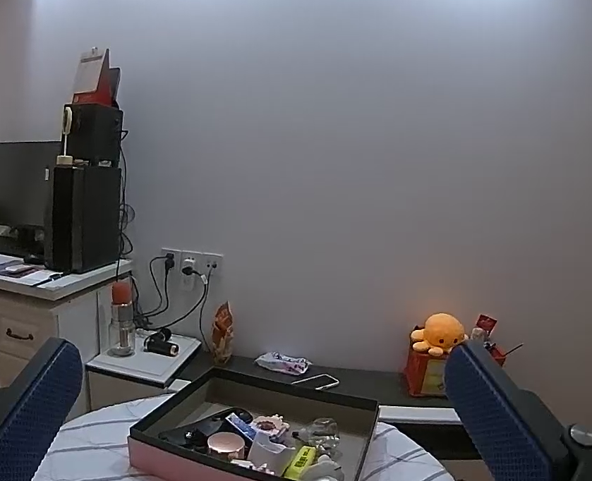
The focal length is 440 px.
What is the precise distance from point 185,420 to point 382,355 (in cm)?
112.9

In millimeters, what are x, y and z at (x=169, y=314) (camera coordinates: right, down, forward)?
(-494, 295, 1655)

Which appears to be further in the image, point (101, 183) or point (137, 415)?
point (101, 183)

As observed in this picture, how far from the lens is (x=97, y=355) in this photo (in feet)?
4.51

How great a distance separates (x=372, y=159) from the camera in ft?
5.02

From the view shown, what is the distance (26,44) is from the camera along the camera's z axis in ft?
5.30

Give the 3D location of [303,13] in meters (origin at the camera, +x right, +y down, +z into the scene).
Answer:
(0.042, -0.859, 1.494)

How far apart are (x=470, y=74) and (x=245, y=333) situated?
4.303ft

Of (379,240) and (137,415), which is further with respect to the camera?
(379,240)

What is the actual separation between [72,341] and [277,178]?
2.984 feet

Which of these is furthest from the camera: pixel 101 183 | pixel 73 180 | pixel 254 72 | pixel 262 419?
pixel 254 72

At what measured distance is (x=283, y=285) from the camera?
161.1 cm

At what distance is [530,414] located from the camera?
0.274 feet

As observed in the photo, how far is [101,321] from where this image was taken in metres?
1.40

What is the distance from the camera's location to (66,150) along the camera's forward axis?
1.33 metres

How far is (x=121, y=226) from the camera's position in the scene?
1.65 meters

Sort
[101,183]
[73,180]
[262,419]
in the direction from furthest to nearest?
[101,183], [73,180], [262,419]

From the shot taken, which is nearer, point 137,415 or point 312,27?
point 137,415

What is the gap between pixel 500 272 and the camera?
1530mm

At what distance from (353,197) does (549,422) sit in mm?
1493

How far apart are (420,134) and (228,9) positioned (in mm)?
879

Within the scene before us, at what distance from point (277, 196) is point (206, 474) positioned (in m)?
1.21

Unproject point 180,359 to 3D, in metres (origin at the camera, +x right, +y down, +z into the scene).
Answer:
(-0.400, 0.421, 1.455)
